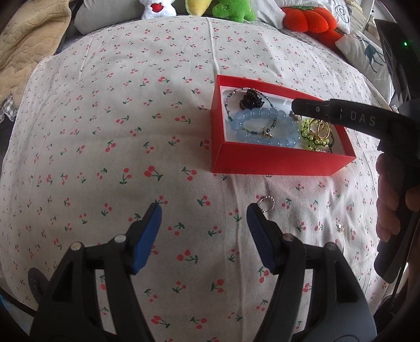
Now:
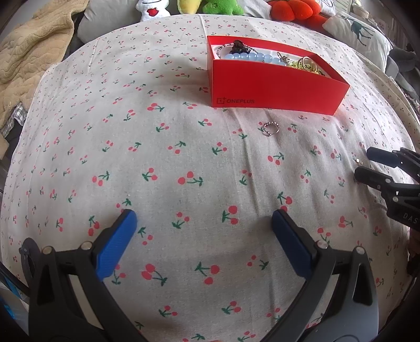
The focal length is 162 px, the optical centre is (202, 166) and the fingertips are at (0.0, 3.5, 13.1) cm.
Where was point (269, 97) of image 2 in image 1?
[271, 168]
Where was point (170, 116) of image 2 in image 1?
[169, 189]
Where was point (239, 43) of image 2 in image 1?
[252, 93]
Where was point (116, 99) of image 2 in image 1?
[109, 143]
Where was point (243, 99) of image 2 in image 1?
[244, 169]
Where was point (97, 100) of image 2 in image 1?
[87, 137]
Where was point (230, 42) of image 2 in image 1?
[241, 86]
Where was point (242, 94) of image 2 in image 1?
[246, 167]
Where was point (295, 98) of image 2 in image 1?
[296, 167]
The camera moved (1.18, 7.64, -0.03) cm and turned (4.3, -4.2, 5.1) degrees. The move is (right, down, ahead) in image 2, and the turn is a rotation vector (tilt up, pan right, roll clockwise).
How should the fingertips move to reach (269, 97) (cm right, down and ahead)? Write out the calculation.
Same point in image 1: (271, 168)
Lens distortion: too large to triangulate
Estimated depth ≈ 14.1 cm
Right of the camera ≈ 6.7 cm
Down from the camera ≈ -6.9 cm
From the fingertips = (right, down, depth) - fingertips = (6.7, -6.9, 14.1) - (0.0, 3.5, 13.1) = (6.7, -10.4, 1.0) cm
If I closed now, would that point be between the fingertips? no
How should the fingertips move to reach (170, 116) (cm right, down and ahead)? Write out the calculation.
Same point in image 1: (169, 189)
Lens distortion: small
Corrected for the turn = (169, 189) rotated by (-4.3, 4.2, -5.1) degrees = (184, 204)
Parallax in y = 204 - 116 = 88 px
Pixels from centre = 204 - 166 = 38 px
Depth = (focal length × move down - pixels from centre × move ahead) / parallax = (162 × 7.64 - 38 × (-0.03)) / 88 = (1237.68 - (-1.14)) / 88 = 1238.82 / 88 = 14.1 cm
Right of the camera ≈ -2.9 cm
Down from the camera ≈ -4.5 cm
From the fingertips = (right, down, depth) - fingertips = (-2.9, -4.5, 14.1) - (0.0, 3.5, 13.1) = (-2.9, -8.0, 1.0) cm
If I closed now, would that point be between the fingertips? no
